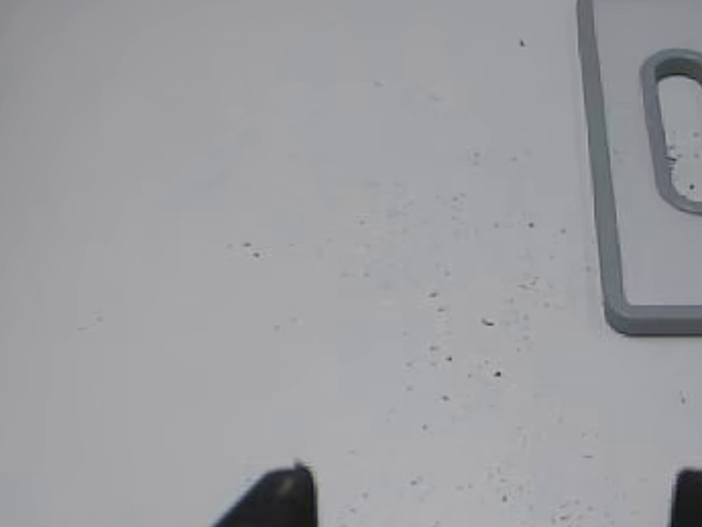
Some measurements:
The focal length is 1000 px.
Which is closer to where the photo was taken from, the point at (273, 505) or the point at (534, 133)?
the point at (273, 505)
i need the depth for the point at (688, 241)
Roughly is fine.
approximately 41 cm
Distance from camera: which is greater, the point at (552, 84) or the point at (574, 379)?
the point at (552, 84)
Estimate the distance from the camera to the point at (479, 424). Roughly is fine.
approximately 37 cm
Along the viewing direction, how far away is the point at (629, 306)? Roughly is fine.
approximately 39 cm
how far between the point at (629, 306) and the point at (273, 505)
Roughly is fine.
approximately 31 cm
